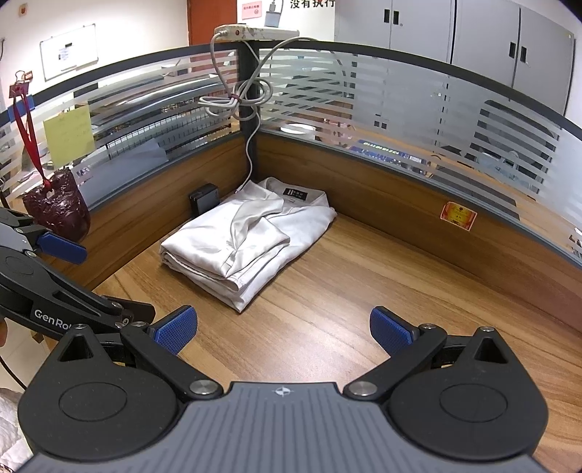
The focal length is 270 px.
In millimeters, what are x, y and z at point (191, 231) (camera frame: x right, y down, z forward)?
(-160, -25, 456)

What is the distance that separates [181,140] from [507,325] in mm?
716

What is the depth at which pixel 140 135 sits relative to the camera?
0.409 metres

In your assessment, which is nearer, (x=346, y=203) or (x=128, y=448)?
(x=128, y=448)

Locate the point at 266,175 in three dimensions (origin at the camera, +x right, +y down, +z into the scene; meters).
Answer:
(-0.041, -0.173, 0.659)

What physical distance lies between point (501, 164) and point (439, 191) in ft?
0.420

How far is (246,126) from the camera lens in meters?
0.578

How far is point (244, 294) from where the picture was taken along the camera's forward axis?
1.313 ft

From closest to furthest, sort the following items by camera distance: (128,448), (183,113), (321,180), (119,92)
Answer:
(128,448), (119,92), (183,113), (321,180)

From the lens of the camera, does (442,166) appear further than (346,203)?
No

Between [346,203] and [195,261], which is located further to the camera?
[346,203]

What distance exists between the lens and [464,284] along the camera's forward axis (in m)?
0.418

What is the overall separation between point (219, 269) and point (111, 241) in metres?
0.224

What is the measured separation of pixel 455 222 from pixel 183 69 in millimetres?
568

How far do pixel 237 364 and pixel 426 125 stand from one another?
464 mm

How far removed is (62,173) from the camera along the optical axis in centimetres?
28.1

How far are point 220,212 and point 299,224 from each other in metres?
0.152

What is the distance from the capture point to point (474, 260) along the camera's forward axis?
413mm

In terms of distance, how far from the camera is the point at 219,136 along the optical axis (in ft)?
1.828

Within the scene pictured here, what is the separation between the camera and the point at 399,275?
1.466ft

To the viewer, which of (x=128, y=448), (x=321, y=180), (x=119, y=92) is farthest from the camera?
(x=321, y=180)

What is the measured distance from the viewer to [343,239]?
52.1 cm

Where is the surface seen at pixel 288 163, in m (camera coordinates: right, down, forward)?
(0.013, -0.184, 0.594)
